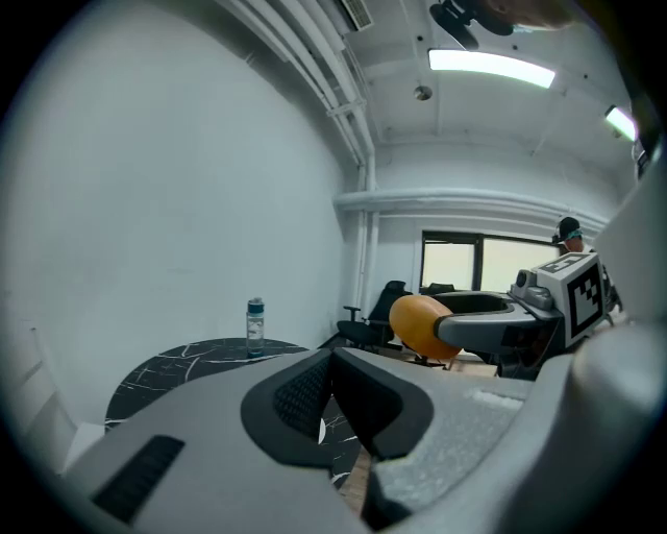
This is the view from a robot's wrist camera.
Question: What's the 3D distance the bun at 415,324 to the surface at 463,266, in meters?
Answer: ~2.60 meters.

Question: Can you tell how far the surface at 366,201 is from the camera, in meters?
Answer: ~1.86 meters.

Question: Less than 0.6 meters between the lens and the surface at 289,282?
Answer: No.

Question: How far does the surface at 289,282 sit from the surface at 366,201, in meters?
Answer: ~1.34 meters.

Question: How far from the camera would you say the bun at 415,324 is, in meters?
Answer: ~0.15 meters.

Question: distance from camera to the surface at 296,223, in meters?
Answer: ~1.38 meters.

